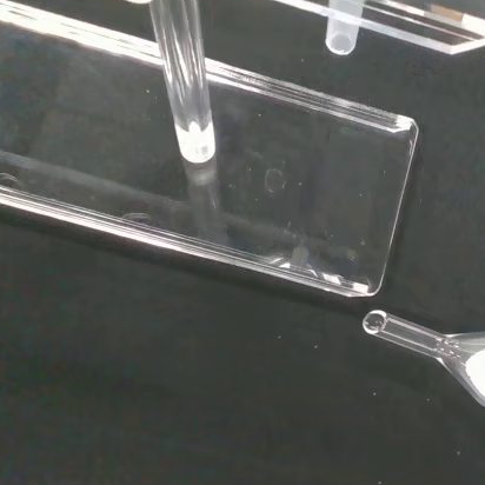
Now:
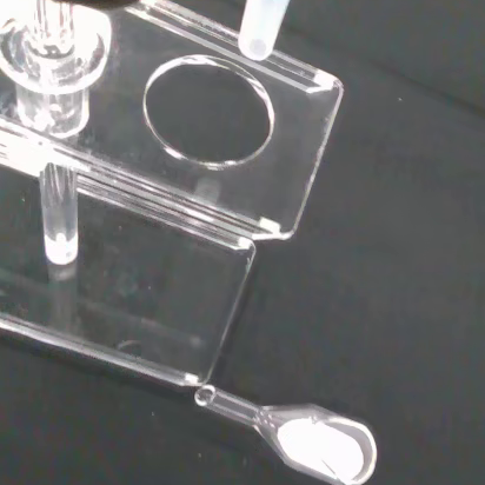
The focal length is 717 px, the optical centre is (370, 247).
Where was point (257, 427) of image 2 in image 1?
[440, 359]
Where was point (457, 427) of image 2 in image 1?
out of view
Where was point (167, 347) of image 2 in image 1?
[326, 260]
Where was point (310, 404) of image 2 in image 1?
out of view
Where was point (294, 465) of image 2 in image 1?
out of view
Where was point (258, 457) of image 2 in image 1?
[443, 392]
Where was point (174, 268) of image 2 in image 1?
[328, 164]
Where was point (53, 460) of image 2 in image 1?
[203, 394]
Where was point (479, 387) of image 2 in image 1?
out of view
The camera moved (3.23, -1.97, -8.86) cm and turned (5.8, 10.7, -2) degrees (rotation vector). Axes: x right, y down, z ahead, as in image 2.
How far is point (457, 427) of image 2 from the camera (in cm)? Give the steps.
Same point in image 1: out of view, so can't triangulate
Depth by eye ≈ 45.1 cm
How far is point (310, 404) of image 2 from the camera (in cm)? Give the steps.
Same point in image 1: out of view, so can't triangulate
Depth by eye ≈ 41.8 cm
